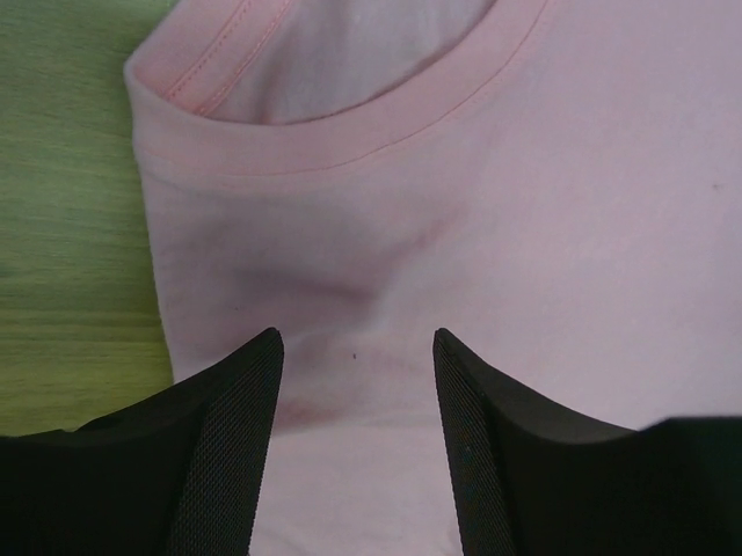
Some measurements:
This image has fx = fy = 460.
> left shift needed to align gripper with the pink t-shirt at (506, 173)?
Nope
> At what distance from the camera does the pink t-shirt at (506, 173) appear (millimetres)? No need to be exact. Leave out the unit.
169
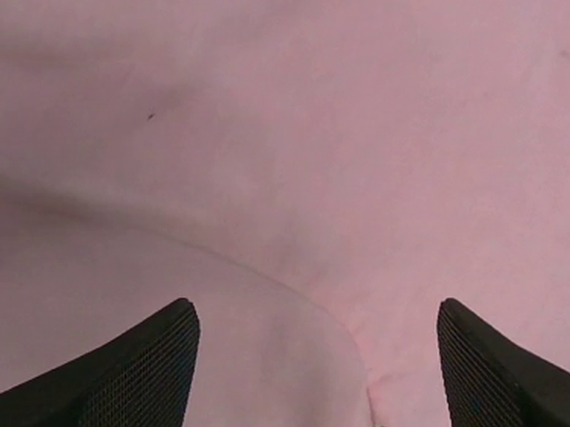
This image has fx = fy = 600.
> At what distance from the camera does the pink t-shirt at (319, 102) appear (millimetres)? No need to be exact. Leave out the unit.
205
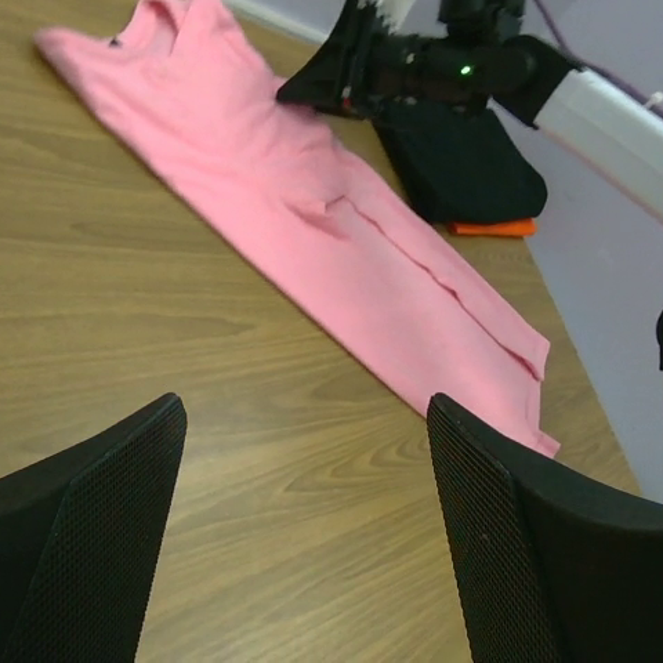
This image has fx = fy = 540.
> At what distance from the camera does the pink cloth at (185, 90) appear (millimetres)? No need to be exact. Leave out the unit.
503
